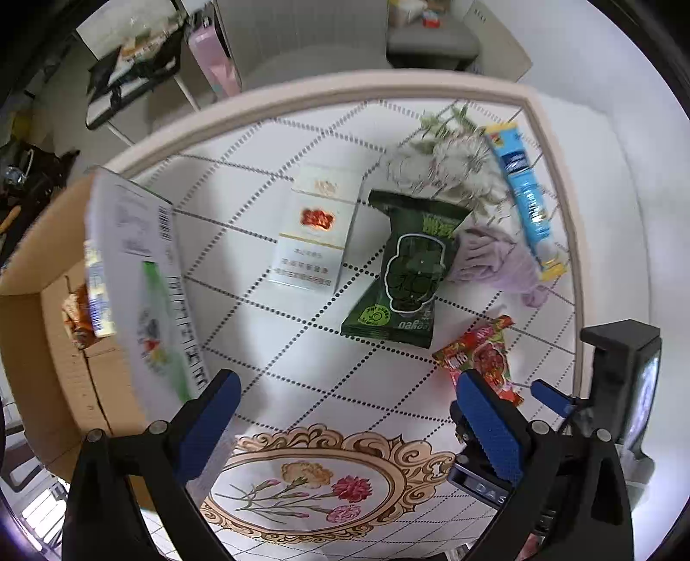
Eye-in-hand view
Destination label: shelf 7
Input: Estimate how far the lilac cloth near (495,258) lies from the point at (168,349) in the physical scene. I need it in m. Reply in plain English.
Output: Straight line: 0.256 m.
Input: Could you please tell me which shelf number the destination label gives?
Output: Shelf 7
Input: Give me the depth of the spot near (317,227). I need it in m. Reply in plain English.
Output: It's about 0.212 m away.
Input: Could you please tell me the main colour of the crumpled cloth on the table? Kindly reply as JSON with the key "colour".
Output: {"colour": "purple"}
Input: For this image, determine the depth of the blue tube near (525,199). I need it in m. Reply in plain English.
Output: The camera is 0.206 m from the blue tube near (525,199).
Input: depth from camera for the green pouch near (410,271)
I need it in m. Reply in plain English.
Output: Around 0.175 m.
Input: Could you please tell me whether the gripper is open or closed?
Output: The gripper is open.
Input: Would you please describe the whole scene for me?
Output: A gripper is positioned over a table with a white, diamond-patterned covering decorated with flowers. Several packets, a slim blue item and a crumpled cloth are spread across the table, and an open cardboard box is on the left. Chairs and other household items can be seen in the background.
